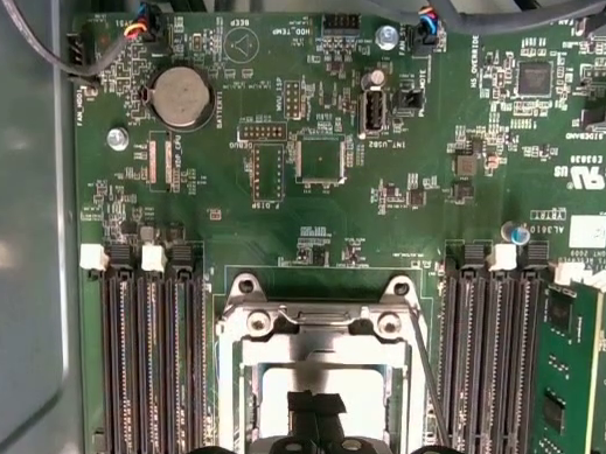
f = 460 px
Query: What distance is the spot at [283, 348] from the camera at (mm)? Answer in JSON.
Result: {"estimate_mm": 162}
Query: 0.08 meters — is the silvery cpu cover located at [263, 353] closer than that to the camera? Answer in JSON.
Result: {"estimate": false}
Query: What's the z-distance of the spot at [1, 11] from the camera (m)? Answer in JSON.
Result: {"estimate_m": 0.126}
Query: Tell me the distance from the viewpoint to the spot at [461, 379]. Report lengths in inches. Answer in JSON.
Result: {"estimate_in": 6.7}
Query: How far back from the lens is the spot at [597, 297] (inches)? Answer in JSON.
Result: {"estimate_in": 5.3}
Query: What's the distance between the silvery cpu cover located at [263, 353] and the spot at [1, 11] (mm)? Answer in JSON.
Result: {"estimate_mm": 132}
